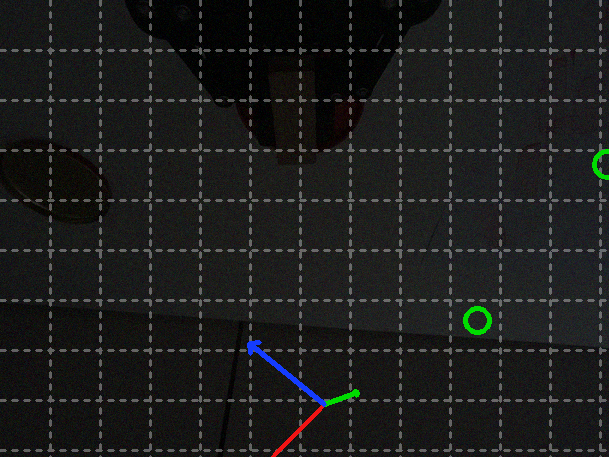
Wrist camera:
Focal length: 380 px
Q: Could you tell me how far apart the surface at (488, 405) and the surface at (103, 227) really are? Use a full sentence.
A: distance from the surface at (488, 405) to the surface at (103, 227) is roughly 40.1 cm
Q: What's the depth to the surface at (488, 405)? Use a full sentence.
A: The surface at (488, 405) appears at a camera distance of 37.1 cm.
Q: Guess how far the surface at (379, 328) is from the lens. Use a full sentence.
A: The camera is separated from the surface at (379, 328) by 39.7 cm.
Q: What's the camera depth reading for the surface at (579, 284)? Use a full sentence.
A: In camera coordinates, the surface at (579, 284) has a depth of 33.8 cm.
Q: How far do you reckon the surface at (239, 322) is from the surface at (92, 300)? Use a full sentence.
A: The segment joining the surface at (239, 322) and the surface at (92, 300) has a length of 14.9 cm.
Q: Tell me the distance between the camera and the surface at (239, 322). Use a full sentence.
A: The surface at (239, 322) lies at roughly 40.4 cm from the camera.
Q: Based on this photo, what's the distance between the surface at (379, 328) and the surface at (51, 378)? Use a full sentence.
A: The straight-line distance between the surface at (379, 328) and the surface at (51, 378) is 32.5 cm.
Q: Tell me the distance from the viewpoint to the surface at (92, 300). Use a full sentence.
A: From the lens, the surface at (92, 300) is about 37.4 cm away.
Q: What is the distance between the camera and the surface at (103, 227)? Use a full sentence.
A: The surface at (103, 227) lies at roughly 31.3 cm from the camera.
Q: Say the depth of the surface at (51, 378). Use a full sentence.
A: The range from the camera to the surface at (51, 378) is 35.1 cm.
